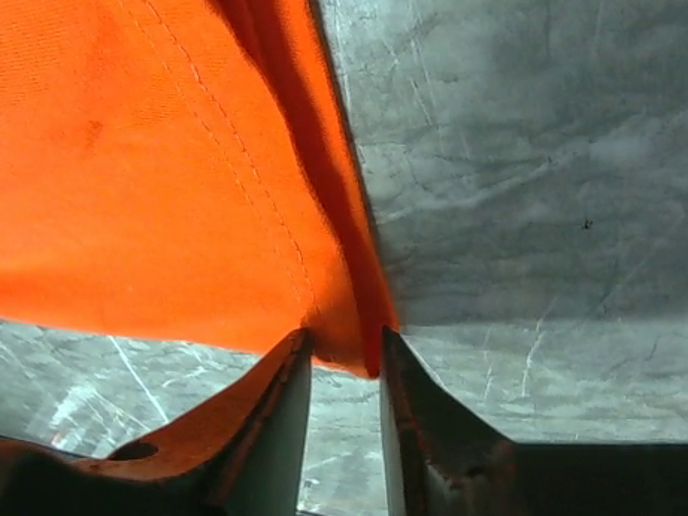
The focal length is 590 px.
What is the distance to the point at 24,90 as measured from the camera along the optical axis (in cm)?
11.1

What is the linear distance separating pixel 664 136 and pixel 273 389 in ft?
0.25

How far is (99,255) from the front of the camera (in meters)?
0.16

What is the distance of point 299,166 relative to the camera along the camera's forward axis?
0.11m

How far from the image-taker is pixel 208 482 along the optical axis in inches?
2.47

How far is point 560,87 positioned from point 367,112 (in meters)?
0.03

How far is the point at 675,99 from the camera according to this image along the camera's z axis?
0.270 feet

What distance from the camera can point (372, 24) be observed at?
0.291ft

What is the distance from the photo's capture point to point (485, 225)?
115 millimetres

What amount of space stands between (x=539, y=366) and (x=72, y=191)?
0.400ft

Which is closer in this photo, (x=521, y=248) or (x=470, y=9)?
(x=470, y=9)

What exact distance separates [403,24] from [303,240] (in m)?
0.05

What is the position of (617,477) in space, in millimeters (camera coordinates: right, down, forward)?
(15, 12, 32)

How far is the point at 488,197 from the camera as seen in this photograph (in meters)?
0.11

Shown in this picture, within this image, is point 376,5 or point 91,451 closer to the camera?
point 376,5

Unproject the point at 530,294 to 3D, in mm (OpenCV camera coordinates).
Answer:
(41, 8, 128)

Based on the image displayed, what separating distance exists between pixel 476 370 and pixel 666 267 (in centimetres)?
6.6

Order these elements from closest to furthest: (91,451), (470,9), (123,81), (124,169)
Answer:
1. (470,9)
2. (123,81)
3. (124,169)
4. (91,451)

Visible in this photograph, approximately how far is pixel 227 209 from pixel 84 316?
93mm

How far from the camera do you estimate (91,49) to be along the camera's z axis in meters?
0.10

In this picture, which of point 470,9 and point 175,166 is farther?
point 175,166

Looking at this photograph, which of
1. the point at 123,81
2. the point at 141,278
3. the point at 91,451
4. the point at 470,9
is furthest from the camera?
the point at 91,451

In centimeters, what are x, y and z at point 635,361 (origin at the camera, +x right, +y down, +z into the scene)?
(6.9, 2.4, 13.5)
